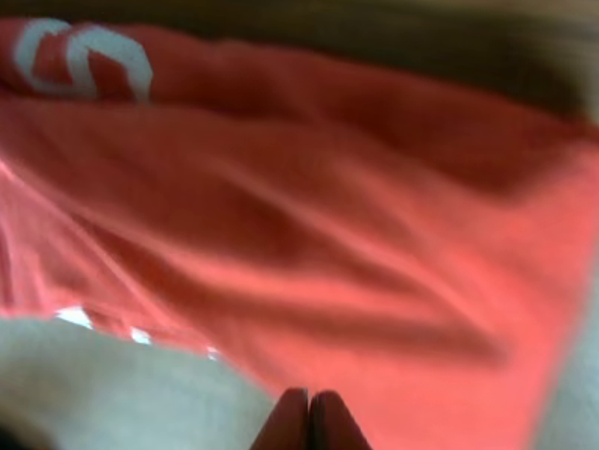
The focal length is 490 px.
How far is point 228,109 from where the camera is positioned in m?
0.139

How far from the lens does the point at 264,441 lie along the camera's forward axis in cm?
6.9

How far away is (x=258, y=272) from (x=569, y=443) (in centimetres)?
12.2

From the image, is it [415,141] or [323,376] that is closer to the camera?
[415,141]

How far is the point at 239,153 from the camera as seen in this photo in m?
0.135

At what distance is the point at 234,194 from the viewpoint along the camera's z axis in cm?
13.7

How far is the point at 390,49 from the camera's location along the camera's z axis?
5.09 inches

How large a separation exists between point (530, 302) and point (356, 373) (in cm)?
5.4

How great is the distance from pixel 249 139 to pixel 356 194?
33mm

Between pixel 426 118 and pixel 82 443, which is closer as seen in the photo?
pixel 426 118

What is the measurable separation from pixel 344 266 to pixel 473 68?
0.199 feet

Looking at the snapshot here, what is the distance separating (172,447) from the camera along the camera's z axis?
0.274 m

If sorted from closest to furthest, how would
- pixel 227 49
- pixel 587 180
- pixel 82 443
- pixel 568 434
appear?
pixel 587 180
pixel 227 49
pixel 568 434
pixel 82 443

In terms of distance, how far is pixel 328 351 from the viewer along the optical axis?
0.145 m

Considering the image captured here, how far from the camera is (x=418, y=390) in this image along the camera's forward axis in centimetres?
14.7

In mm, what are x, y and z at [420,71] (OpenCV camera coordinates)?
(32, -40, 129)

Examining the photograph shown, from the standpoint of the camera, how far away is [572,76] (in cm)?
11.5

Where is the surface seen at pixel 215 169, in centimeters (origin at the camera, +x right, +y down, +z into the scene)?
(-2.3, -1.5, 13.7)

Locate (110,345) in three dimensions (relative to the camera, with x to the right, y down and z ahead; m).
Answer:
(-0.096, 0.061, 0.251)

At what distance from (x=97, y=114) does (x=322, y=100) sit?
68 mm

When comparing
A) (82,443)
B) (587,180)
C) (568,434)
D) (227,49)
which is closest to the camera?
(587,180)

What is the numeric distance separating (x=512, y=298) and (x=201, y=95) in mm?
102

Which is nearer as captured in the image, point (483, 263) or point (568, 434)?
point (483, 263)
